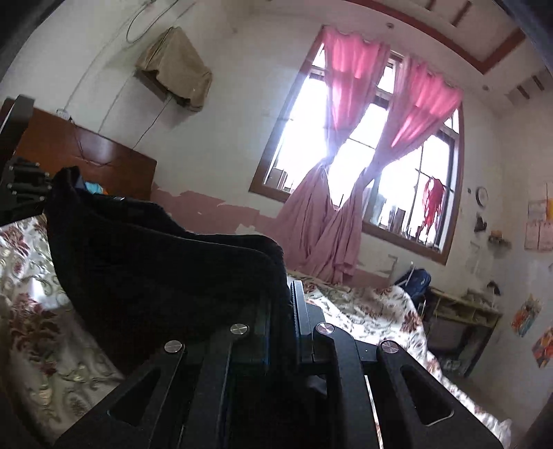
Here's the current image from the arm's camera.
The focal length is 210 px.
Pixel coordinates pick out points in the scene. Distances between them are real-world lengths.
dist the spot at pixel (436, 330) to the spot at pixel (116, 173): 2545 mm
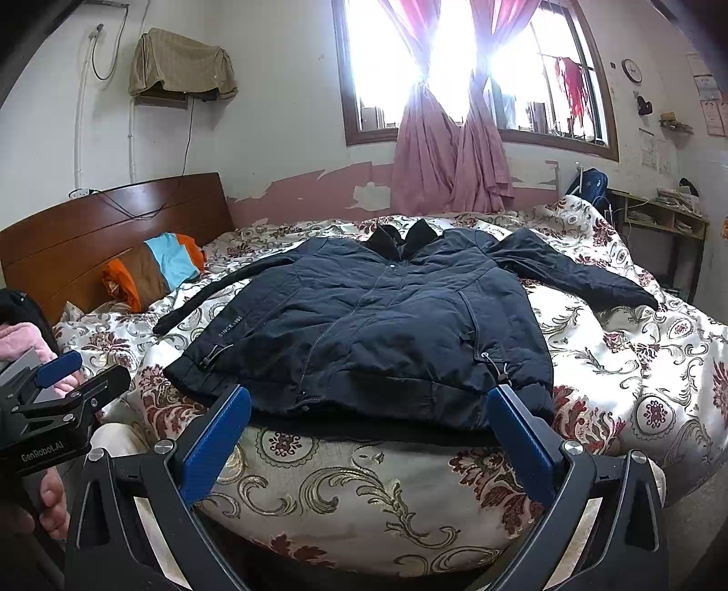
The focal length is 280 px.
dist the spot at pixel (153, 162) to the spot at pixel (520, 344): 1699 mm
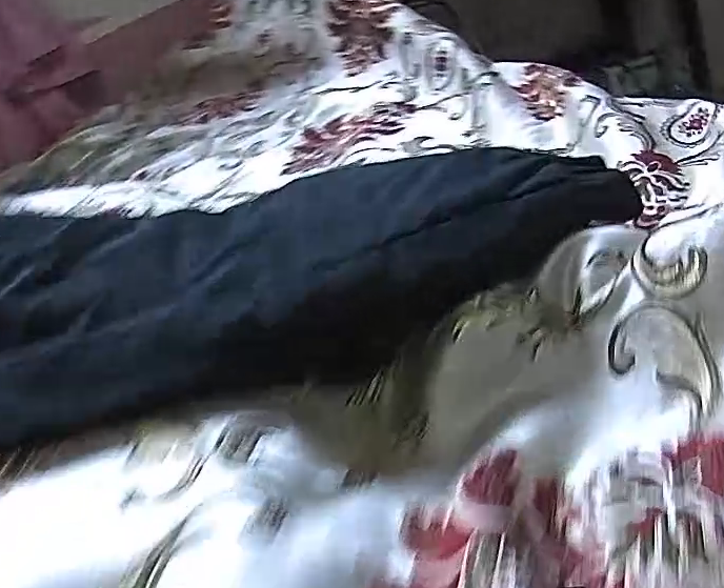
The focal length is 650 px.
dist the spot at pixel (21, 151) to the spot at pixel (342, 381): 1079 mm
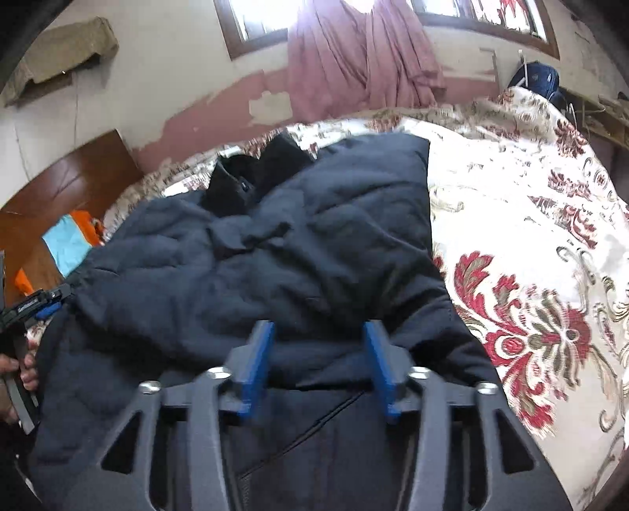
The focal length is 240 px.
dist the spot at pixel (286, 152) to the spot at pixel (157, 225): 237 mm
